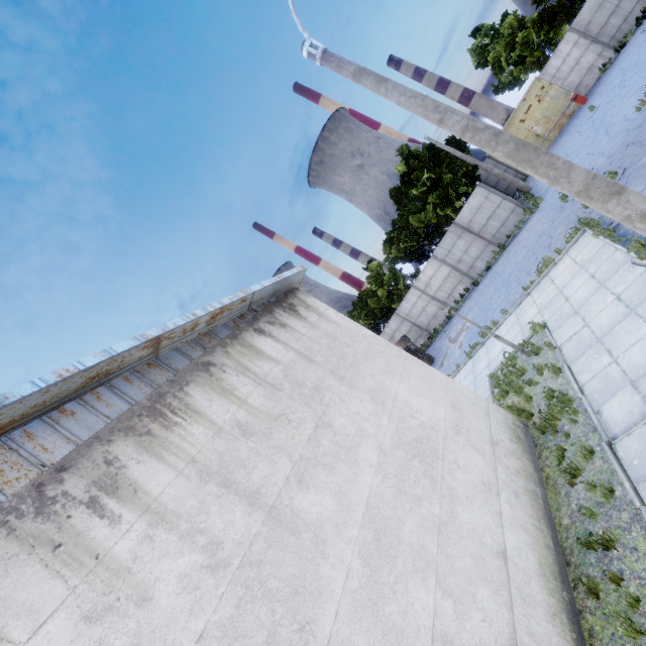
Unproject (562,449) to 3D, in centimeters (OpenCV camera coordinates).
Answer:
(559, 295, 753)

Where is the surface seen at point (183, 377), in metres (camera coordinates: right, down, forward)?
(-2.57, 0.99, 5.95)

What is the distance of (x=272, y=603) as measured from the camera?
12.9 feet

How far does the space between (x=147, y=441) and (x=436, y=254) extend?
23.6 metres

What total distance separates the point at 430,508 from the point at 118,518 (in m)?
4.94

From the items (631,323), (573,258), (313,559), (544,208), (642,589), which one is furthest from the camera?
(544,208)

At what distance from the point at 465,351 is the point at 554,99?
22844mm

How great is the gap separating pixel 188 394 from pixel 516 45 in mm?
41574

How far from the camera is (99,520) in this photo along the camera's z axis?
390 centimetres

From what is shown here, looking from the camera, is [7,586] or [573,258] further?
[573,258]

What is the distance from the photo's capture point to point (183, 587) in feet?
12.2

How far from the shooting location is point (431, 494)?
6102mm

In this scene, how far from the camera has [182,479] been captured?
4602mm

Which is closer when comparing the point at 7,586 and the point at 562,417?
the point at 7,586

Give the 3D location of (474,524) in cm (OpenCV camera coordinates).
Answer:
(280, 371, 596)

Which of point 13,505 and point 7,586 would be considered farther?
point 13,505

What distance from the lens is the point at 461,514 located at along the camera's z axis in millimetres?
6016

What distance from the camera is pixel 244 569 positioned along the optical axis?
4.08m

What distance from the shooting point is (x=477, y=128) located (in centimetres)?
532

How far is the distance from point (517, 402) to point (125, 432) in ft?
35.5

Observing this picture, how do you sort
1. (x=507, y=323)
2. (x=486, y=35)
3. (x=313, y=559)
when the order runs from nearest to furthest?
(x=313, y=559), (x=507, y=323), (x=486, y=35)

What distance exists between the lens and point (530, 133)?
2597cm

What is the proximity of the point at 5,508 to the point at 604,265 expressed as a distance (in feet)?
47.7
